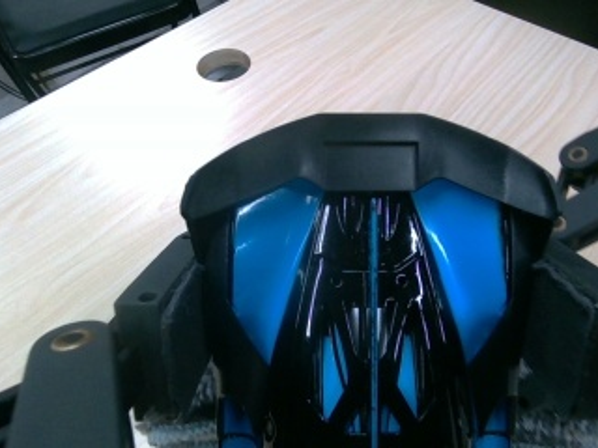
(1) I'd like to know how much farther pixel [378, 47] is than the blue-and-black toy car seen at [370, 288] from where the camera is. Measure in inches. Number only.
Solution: 12.1
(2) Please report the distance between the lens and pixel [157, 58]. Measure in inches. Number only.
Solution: 15.2
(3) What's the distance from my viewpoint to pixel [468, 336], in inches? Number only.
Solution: 2.8
